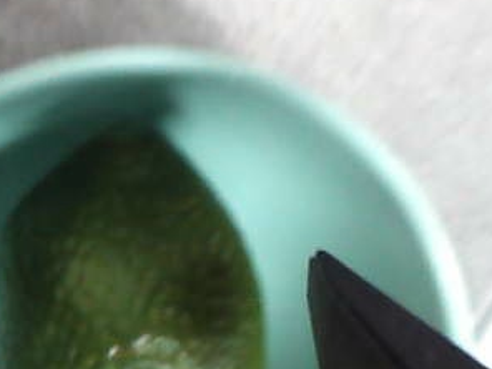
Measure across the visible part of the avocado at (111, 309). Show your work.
Physical span ≈ 4.5 cm
Endpoints: (5, 309), (261, 309)
Span in pixels = 261 − 5 = 256 px
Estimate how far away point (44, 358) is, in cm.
12.1
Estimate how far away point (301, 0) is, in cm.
18.6
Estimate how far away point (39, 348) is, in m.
0.12
